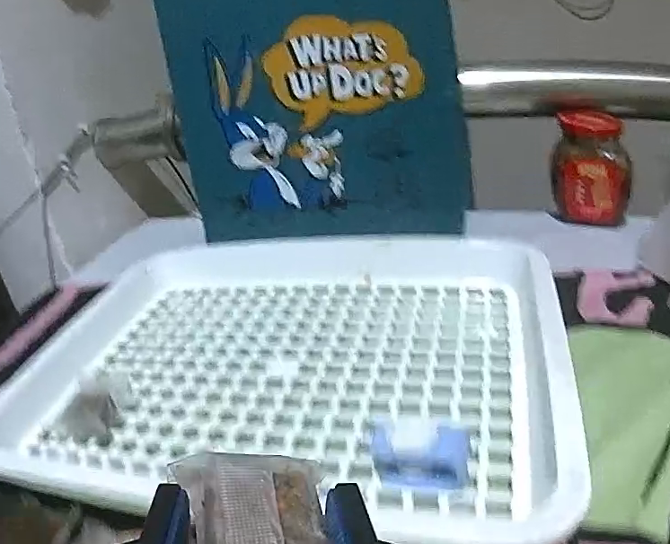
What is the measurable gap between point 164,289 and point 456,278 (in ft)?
0.759

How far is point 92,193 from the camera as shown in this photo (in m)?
0.618

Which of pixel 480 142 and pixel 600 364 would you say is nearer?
pixel 600 364

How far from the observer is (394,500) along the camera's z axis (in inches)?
8.58

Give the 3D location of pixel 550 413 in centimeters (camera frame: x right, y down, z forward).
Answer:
(9.6, 5.8, 22.3)

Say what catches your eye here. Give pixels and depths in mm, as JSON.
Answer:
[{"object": "white tray", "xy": [545, 330], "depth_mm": 276}, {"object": "snack packet", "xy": [260, 535], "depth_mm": 107}, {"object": "sauce jar", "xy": [591, 165], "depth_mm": 461}, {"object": "cartoon tote bag", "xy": [312, 80], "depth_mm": 473}]

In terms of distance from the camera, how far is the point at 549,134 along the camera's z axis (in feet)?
4.771

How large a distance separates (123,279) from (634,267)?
1.343 feet

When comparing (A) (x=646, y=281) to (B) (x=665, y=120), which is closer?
(A) (x=646, y=281)

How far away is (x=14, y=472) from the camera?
221 mm

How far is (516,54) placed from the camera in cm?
143.8

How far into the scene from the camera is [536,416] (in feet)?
0.808

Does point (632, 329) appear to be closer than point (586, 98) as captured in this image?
Yes

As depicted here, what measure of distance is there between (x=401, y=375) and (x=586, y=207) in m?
0.297

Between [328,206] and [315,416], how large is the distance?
27.3cm

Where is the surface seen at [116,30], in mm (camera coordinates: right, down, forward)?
(-282, -343, 663)

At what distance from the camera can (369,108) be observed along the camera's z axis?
468 mm

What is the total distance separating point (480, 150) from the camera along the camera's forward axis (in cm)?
153.0
